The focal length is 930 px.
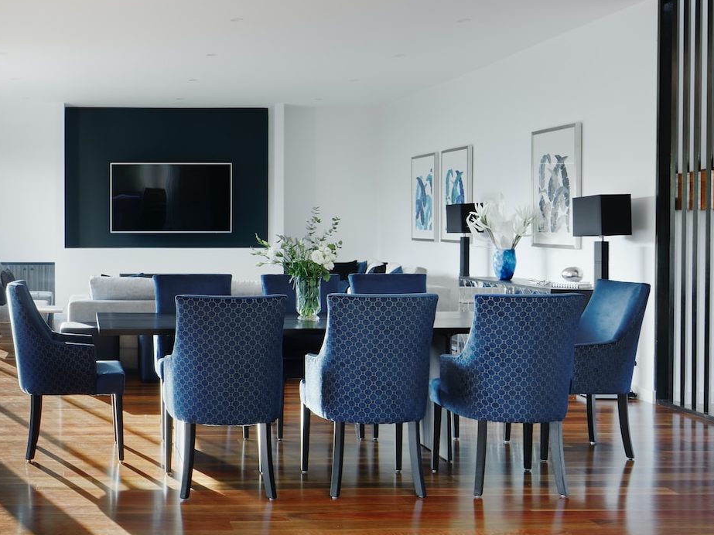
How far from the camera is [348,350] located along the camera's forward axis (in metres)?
3.96

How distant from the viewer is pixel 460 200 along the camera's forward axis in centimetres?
937

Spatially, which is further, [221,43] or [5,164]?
[5,164]

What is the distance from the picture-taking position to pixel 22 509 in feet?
12.1

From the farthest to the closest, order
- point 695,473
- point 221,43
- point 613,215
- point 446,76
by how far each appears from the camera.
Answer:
point 446,76 > point 221,43 > point 613,215 > point 695,473

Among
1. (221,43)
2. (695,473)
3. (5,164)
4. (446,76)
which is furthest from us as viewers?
(5,164)

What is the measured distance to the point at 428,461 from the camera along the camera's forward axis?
15.2 ft

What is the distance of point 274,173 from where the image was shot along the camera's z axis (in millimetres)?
11582

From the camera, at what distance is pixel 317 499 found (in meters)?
3.96

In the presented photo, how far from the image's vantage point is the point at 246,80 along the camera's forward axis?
9568mm

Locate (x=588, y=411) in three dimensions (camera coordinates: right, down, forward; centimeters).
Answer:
(122, 76, 502)

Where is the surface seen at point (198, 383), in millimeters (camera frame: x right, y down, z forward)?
(-675, 493, 3940)

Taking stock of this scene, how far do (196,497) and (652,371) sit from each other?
366 cm

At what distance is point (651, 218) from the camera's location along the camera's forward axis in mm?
6415

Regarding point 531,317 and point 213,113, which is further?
point 213,113

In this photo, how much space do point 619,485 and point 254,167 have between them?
8134mm

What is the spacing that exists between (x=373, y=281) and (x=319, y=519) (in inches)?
83.2

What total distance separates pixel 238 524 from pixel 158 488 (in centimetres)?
62

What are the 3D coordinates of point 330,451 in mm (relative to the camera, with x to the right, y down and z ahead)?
(-136, 949, 4797)

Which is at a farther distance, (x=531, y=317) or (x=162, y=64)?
(x=162, y=64)

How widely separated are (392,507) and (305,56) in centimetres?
526

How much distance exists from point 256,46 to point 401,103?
3.66 meters

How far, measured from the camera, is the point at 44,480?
412cm
